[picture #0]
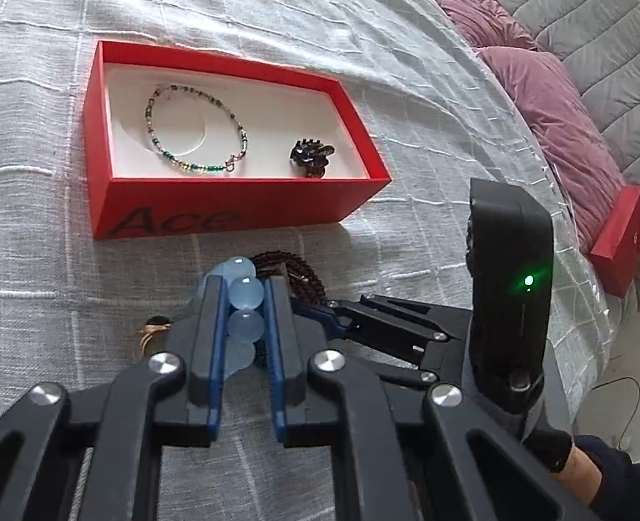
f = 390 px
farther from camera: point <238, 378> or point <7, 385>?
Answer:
point <238, 378>
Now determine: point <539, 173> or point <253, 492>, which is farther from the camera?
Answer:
point <539, 173>
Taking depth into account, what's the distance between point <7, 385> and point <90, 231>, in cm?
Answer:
9.1
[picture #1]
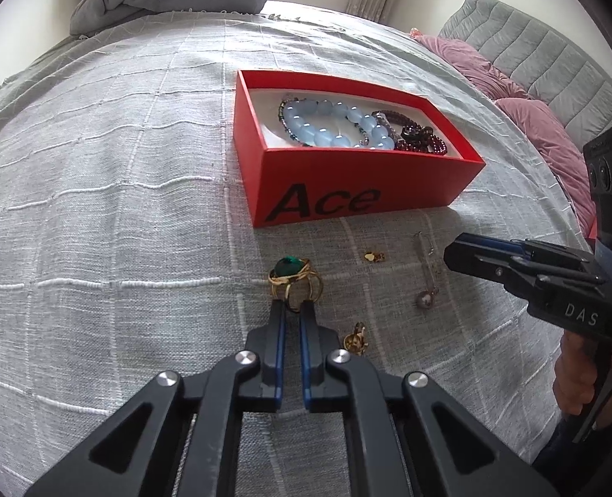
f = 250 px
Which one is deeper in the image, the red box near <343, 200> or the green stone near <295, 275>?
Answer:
red box
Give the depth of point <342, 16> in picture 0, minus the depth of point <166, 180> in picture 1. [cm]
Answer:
32.1
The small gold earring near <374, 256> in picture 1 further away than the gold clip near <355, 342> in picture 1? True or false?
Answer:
True
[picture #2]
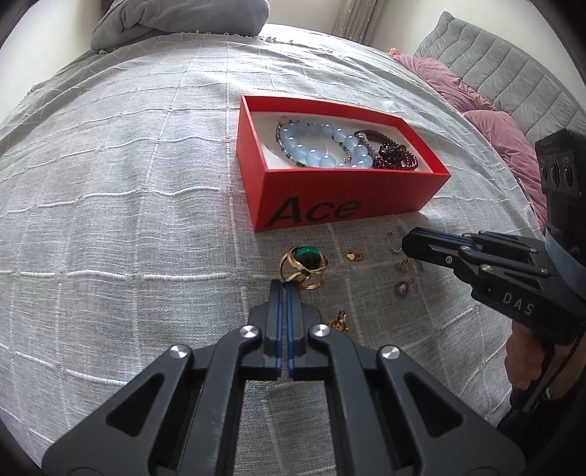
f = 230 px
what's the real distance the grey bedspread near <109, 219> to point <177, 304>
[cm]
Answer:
8.7
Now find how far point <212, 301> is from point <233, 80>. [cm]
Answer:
31.8
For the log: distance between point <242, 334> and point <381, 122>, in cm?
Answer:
23.2
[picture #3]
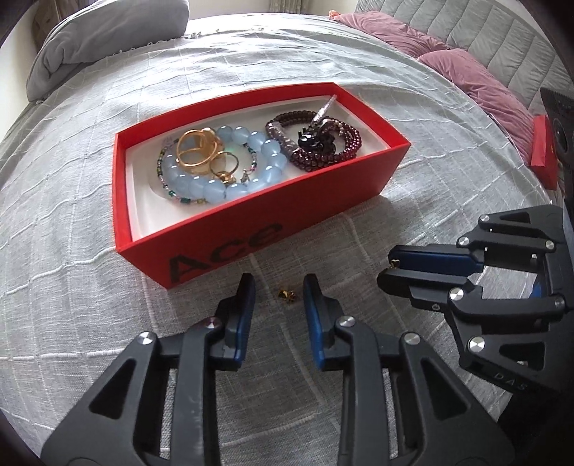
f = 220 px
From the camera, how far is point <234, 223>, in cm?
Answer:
9.7
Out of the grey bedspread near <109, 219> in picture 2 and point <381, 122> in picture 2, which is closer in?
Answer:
grey bedspread near <109, 219> in picture 2
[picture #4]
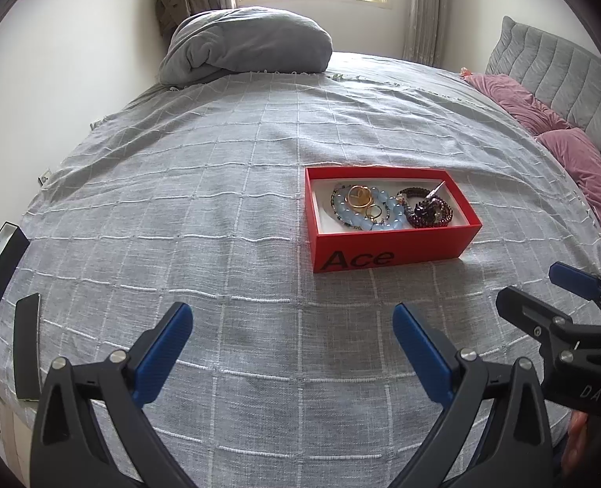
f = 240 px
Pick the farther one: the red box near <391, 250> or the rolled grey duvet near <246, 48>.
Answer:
rolled grey duvet
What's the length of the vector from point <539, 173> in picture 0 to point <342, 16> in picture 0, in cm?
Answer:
47.0
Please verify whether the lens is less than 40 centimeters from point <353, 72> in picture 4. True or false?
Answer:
False
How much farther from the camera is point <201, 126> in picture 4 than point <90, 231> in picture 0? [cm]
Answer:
24.5
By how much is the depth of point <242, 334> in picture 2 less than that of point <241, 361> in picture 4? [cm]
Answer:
10.4
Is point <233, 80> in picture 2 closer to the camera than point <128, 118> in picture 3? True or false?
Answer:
False
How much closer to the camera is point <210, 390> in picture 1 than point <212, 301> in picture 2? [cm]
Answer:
6.4
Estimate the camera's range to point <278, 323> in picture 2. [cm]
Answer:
8.4
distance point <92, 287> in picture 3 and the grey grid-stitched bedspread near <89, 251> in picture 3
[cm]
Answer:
3.0
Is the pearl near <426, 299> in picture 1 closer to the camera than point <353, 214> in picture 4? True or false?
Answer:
True
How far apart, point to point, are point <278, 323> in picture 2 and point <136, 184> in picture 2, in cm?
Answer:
15.5
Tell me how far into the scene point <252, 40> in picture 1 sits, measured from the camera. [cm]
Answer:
31.2
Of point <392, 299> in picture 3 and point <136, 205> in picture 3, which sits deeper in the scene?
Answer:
point <392, 299> in picture 3
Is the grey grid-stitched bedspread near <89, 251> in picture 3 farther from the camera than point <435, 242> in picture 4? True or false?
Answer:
False
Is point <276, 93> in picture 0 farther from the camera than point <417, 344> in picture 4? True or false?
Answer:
True
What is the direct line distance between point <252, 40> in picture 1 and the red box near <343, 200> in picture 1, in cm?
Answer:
37.9
